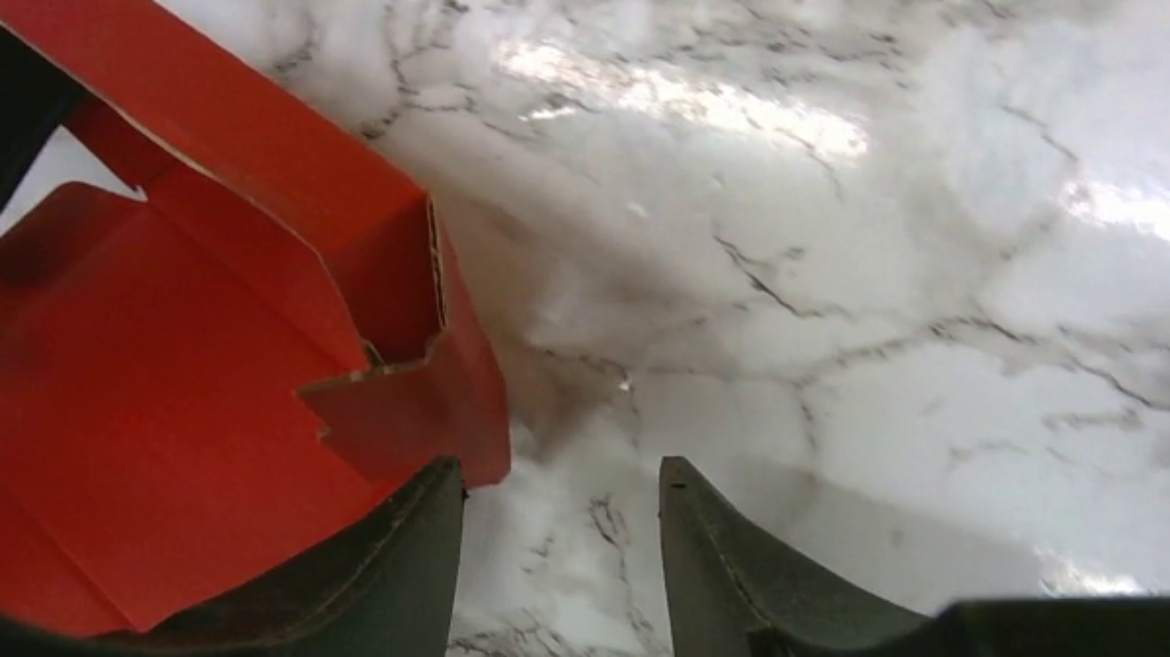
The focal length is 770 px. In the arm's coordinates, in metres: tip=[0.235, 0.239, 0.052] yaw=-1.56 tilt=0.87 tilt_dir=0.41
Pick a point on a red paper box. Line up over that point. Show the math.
Red paper box: at (209, 369)
Where the gripper would land: (633, 443)
Error right in the picture ≈ -0.107 m
Error up in the picture ≈ 0.018 m
Picture right, in the arm's axes = (cos(yaw), sin(yaw)) = (cos(-1.56), sin(-1.56)) = (0.011, -1.000)
Picture up, in the arm's axes = (-sin(yaw), cos(yaw)) = (1.000, 0.011)
Move = error right * picture right + error up * picture up = -0.107 * (0.011, -1.000) + 0.018 * (1.000, 0.011) = (0.017, 0.107) m
New position = tip + move = (0.235, 0.239) + (0.017, 0.107) = (0.252, 0.346) m
Distance to move = sqrt(0.017^2 + 0.107^2) = 0.108 m
Lined up before moving (within 0.02 m)? 0.108 >= 0.02, so no
